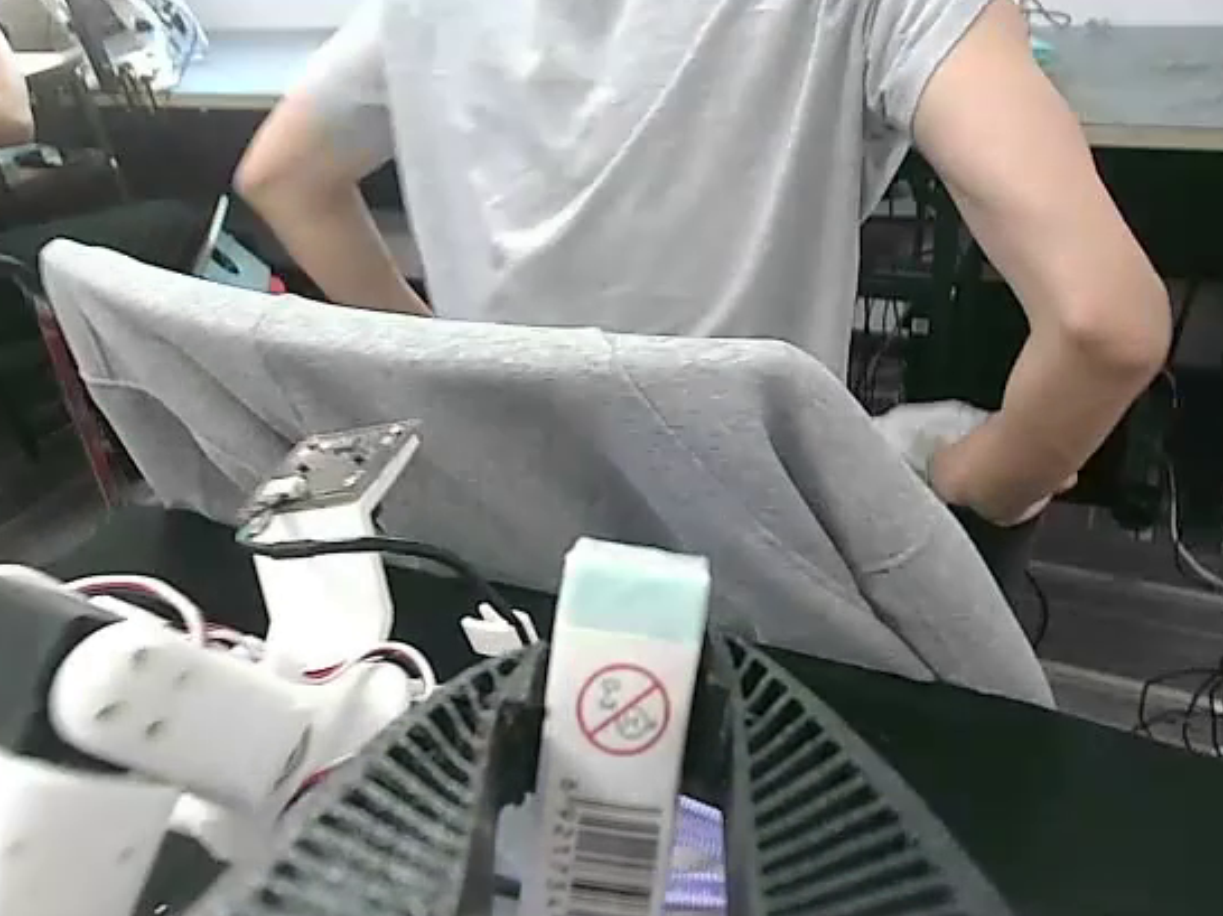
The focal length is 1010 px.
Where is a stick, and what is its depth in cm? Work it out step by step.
Position in the image: (605, 829)
Edges: (535, 789), (675, 810)
Apparent size = √((675 - 535)² + (810 - 789)²) = 142 px
Actual size ≈ 1.8 cm
Depth = focal length × actual size / apparent size = 1010 × 1.8 / 142 = 12.8 cm
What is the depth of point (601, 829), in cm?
13.0
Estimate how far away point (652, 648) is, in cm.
12.8
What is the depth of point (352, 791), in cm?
10.1
